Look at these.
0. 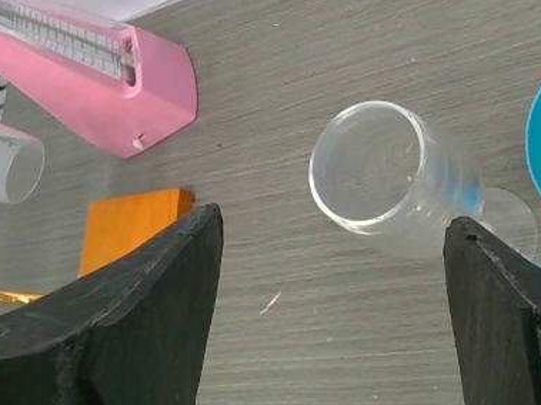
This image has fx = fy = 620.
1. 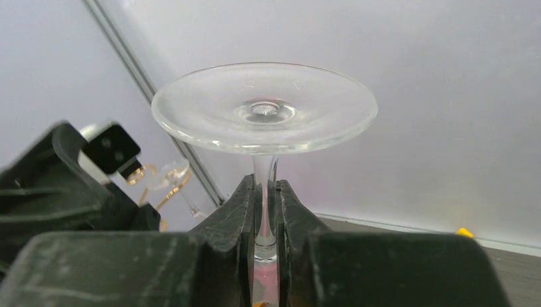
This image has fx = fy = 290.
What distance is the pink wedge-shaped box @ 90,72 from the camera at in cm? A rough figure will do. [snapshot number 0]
54

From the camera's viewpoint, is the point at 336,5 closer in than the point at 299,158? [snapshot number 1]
Yes

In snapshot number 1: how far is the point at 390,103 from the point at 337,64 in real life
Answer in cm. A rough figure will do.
11

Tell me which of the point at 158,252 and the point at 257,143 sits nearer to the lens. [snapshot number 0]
point at 158,252

